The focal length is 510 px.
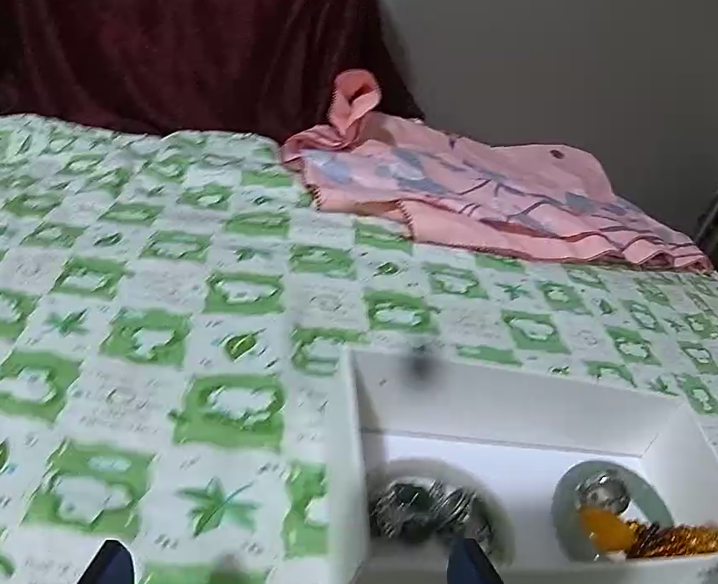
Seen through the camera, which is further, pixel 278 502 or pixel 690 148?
pixel 690 148

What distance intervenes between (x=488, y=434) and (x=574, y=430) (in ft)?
0.150

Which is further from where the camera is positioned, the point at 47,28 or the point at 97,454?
the point at 47,28

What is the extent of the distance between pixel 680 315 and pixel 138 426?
479 mm

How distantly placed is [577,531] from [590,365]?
15.1 cm

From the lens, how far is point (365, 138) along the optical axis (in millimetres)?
634

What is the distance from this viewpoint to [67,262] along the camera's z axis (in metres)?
0.285

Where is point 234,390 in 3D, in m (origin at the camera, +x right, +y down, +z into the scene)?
(-0.055, 0.043, 0.219)

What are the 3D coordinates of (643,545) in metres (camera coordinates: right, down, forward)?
(0.126, 0.098, 0.176)

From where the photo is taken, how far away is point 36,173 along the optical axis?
40.7 centimetres

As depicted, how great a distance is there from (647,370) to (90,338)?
0.357 metres

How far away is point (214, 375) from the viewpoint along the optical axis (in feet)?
0.739

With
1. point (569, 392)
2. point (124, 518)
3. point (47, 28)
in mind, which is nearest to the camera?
point (124, 518)

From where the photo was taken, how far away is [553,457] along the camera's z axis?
0.749 feet

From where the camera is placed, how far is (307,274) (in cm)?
31.9

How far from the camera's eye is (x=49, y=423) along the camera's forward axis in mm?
179

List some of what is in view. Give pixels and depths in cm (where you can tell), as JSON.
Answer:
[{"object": "white jewelry box", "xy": [506, 396], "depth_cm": 21.3}, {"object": "pale green bangle", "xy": [571, 514]}, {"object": "maroon-covered chair", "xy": [173, 14], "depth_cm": 47.8}, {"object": "dark bracelet", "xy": [423, 505]}, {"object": "pink garment", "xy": [466, 188], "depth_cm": 49.7}]

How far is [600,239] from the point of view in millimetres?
463
